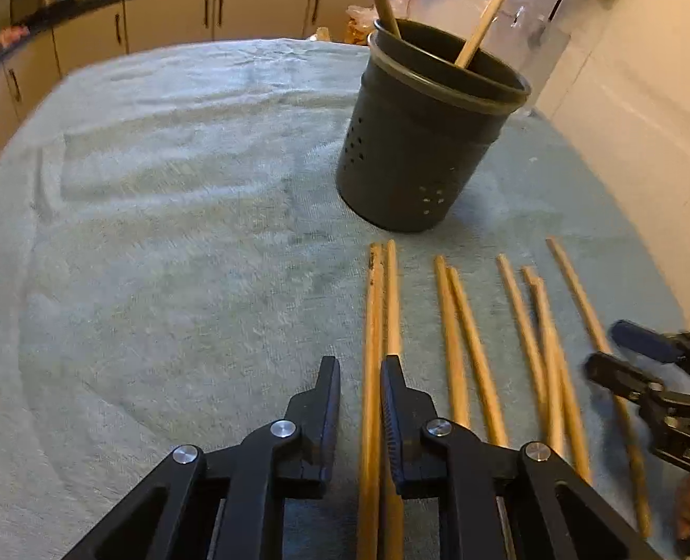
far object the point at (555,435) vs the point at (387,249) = The point at (387,249).
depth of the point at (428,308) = 157 millimetres.
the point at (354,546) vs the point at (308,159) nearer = The point at (354,546).
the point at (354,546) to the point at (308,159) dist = 214 millimetres.
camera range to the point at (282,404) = 120 millimetres.
